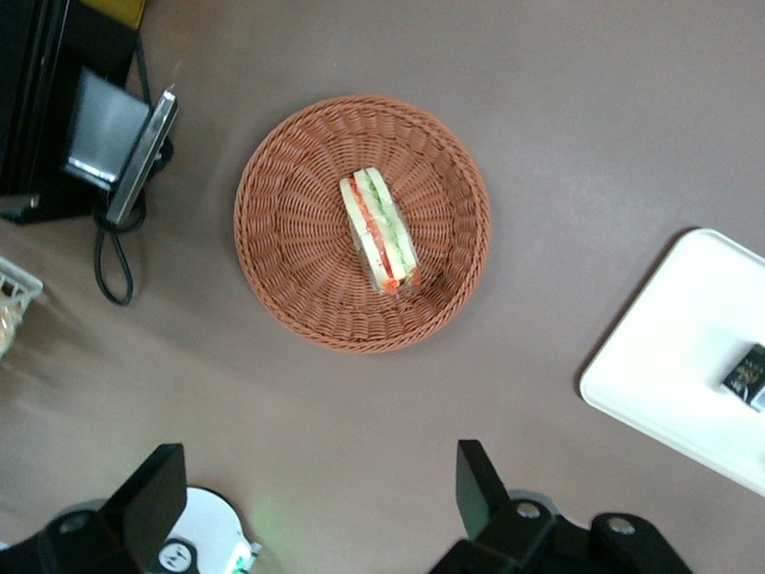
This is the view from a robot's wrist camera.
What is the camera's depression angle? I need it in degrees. 75°
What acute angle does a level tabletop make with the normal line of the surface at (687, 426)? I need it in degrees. 90°
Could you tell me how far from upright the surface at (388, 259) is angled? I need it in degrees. 60°
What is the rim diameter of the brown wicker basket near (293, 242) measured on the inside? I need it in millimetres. 275 mm
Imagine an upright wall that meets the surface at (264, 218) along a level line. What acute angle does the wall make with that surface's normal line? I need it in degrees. 55°
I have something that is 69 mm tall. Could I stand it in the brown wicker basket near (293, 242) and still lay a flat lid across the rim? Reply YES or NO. NO
